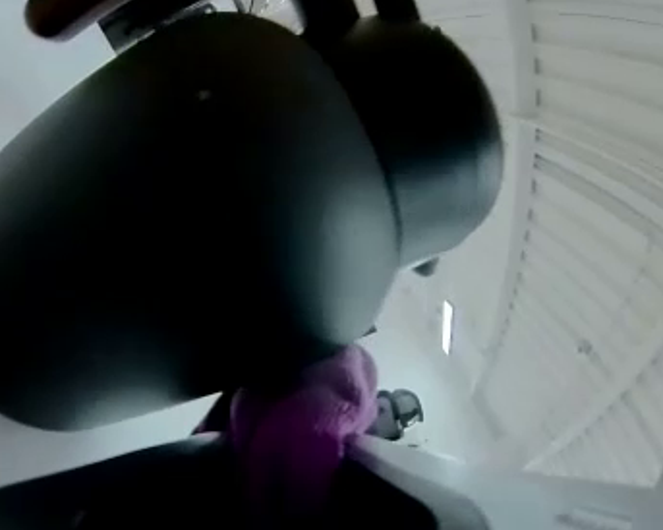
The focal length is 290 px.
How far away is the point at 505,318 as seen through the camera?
11.479ft

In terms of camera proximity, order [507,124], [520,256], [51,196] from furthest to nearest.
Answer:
[520,256] → [507,124] → [51,196]

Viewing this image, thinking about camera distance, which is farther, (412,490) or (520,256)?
(520,256)

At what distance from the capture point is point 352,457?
0.08 m

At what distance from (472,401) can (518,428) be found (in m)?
0.91

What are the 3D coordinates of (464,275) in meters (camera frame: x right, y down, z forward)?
(1.894, 0.129, 4.127)

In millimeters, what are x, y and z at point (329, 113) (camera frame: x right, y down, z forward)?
(1, -40, 75)

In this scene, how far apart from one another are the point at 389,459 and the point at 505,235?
348.0 cm

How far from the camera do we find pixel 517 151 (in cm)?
218.2

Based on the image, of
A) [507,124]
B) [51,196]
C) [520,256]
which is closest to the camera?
[51,196]

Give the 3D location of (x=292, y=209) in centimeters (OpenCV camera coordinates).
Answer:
(-1.0, -1.4, 7.4)

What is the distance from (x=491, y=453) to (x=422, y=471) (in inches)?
207.39

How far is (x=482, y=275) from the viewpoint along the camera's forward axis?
3.70 meters

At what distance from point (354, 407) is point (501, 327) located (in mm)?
4241

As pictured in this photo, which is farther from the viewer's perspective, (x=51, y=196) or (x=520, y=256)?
(x=520, y=256)

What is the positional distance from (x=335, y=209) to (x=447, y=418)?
209.03 inches

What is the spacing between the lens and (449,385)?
4.73 m

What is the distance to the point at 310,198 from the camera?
0.07 m

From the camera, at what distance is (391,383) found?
4870 mm

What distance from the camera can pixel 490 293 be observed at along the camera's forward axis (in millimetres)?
3649

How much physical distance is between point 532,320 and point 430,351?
2.48 meters

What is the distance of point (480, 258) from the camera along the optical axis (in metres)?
3.63
